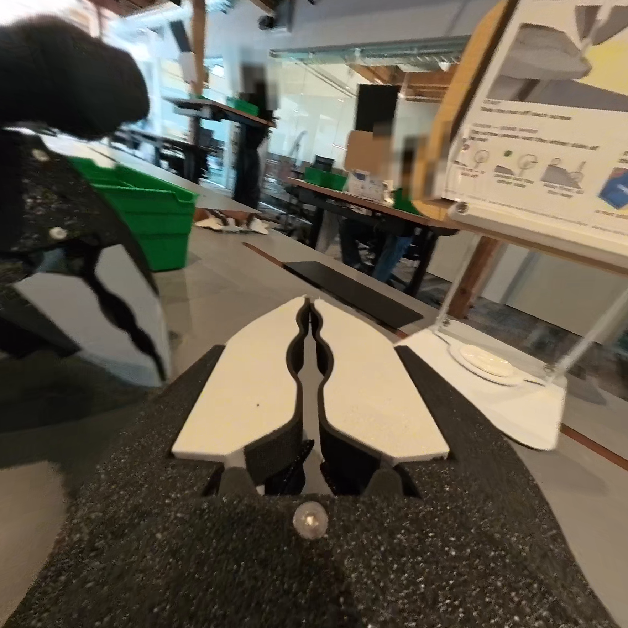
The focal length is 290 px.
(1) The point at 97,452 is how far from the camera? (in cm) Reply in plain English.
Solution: The picture puts the point at 97,452 at a depth of 15.9 centimeters.
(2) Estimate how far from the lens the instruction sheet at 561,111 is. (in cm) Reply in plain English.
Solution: Seen from the camera, the instruction sheet at 561,111 lies at a depth of 28.4 centimeters.
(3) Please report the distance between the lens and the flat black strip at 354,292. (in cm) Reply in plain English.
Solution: The flat black strip at 354,292 appears at a camera distance of 49.9 centimeters.
